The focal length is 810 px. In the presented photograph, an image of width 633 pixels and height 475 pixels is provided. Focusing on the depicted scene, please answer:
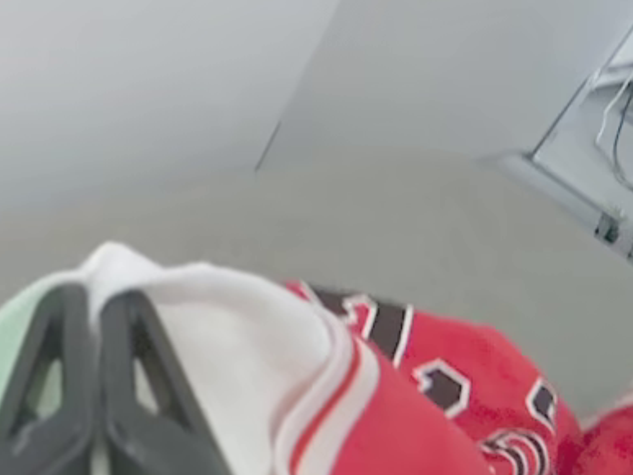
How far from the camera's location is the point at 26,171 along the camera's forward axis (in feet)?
1.772

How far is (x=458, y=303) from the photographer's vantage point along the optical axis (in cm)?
55.9

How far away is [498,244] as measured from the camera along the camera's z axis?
64.8 cm

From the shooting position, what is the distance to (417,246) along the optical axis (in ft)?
1.955

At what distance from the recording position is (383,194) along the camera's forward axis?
633 mm
